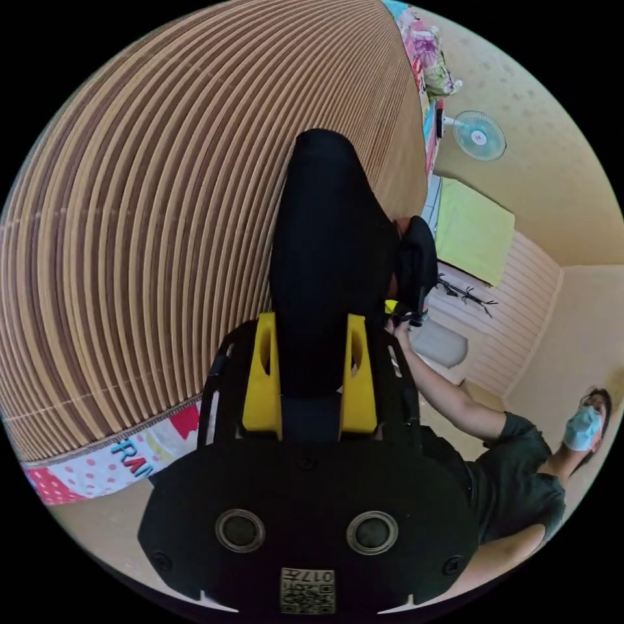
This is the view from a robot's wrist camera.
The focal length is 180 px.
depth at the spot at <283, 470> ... 1.7 in
